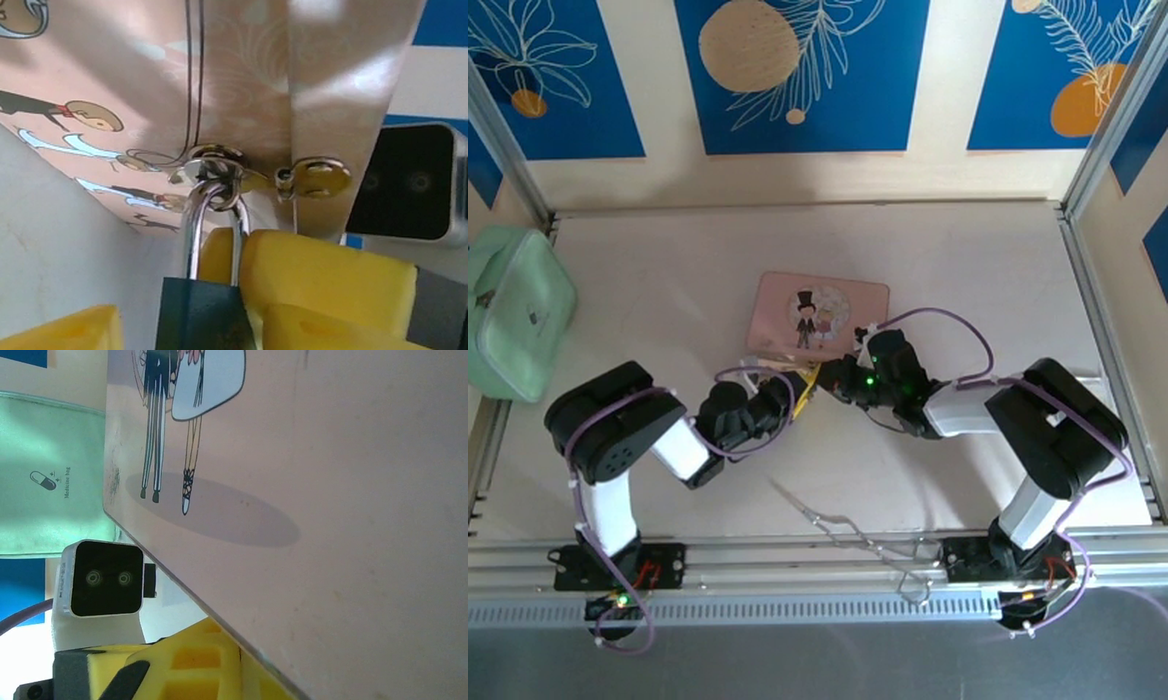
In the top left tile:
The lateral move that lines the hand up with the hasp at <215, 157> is 0.5cm right.
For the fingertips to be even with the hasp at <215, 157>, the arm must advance 2.2cm.
